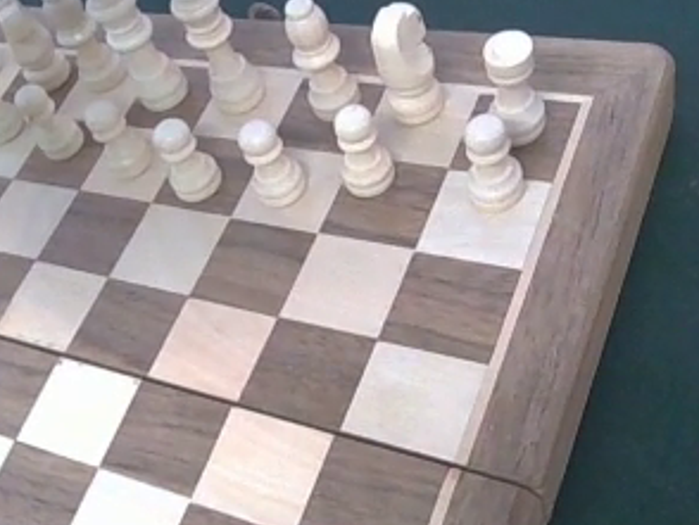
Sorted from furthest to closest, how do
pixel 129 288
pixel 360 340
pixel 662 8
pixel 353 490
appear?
1. pixel 662 8
2. pixel 129 288
3. pixel 360 340
4. pixel 353 490

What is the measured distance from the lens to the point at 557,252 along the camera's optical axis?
0.825 feet

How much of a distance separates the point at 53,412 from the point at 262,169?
0.094 metres

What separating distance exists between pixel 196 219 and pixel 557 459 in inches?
5.19

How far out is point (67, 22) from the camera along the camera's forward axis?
31.7 cm

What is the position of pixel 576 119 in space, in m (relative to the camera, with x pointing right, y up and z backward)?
(0.065, 0.041, -0.276)

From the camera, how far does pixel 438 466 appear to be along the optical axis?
22.5 centimetres

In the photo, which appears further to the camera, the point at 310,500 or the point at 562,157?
the point at 562,157

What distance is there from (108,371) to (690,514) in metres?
0.160

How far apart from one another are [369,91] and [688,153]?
0.099 metres

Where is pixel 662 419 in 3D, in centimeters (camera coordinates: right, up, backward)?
(8.0, -4.1, -24.5)

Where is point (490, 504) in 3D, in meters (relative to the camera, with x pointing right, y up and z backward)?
(0.033, -0.056, -0.216)

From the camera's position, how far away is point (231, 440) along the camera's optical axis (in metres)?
0.243

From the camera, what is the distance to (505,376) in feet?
0.768

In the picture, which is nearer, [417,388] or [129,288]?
[417,388]

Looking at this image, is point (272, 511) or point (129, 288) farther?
point (129, 288)

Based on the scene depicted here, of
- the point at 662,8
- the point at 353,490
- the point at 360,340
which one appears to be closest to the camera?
the point at 353,490

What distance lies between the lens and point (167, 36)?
0.347 metres

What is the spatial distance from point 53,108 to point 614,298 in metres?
0.190

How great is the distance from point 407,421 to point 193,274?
0.276 feet

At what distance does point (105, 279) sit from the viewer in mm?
286

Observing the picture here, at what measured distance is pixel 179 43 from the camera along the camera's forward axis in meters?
0.343

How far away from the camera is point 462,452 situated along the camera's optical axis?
0.225m
